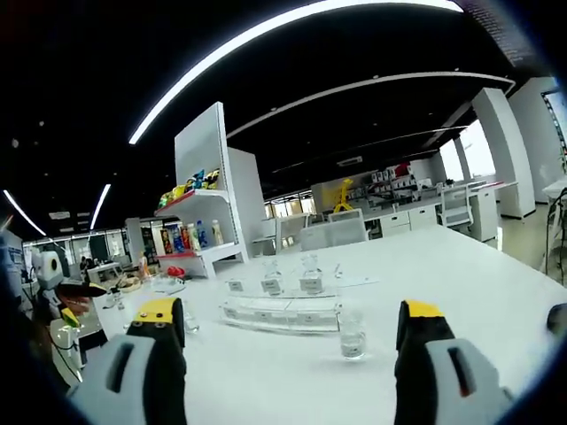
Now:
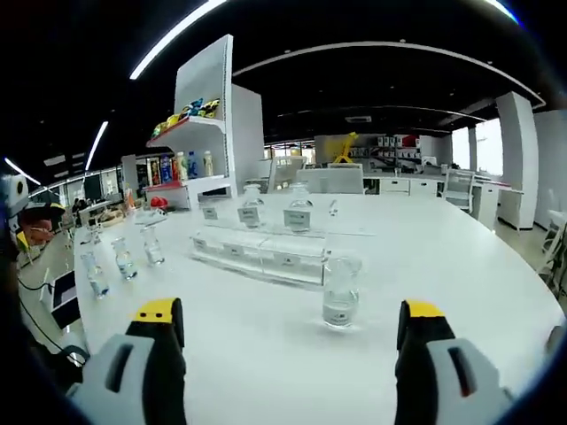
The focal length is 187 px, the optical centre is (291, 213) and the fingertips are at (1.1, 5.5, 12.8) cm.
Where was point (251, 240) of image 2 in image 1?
[276, 305]
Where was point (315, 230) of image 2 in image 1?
[327, 291]
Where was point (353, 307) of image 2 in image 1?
[363, 342]
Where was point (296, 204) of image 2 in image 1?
[308, 273]
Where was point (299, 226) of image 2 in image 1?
[313, 290]
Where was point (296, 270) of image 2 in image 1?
[316, 323]
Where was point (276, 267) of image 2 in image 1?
[300, 324]
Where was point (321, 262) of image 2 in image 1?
[335, 314]
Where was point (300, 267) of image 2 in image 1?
[319, 321]
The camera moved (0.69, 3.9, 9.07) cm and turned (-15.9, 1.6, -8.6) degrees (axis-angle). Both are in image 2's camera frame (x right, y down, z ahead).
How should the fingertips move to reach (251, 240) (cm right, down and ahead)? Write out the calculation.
Same point in image 1: (276, 305)
Lens distortion: too large to triangulate
Depth by eye ~ 35.2 cm
Right of the camera ~ -7.7 cm
Down from the camera ~ 5.1 cm
Offset = (right, down, depth) - fingertips = (-7.7, 5.1, 35.2) - (1.1, 5.5, 12.8) = (-8.8, -0.4, 22.4) cm
Would closing now pinch that exact spot? no
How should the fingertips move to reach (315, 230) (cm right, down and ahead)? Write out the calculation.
Same point in image 1: (327, 291)
Lens distortion: small
With the camera's turn undone = (327, 291) rotated by (15.9, -1.6, 8.6) degrees = (312, 239)
Parallax in y = 239 - 230 = 9 px, too small to triangulate
Depth by eye ~ 33.7 cm
Right of the camera ~ 4.5 cm
Down from the camera ~ 3.1 cm
Offset = (right, down, depth) - fingertips = (4.5, 3.1, 33.7) - (1.1, 5.5, 12.8) = (3.4, -2.4, 20.9) cm
Would closing now pinch that exact spot? no
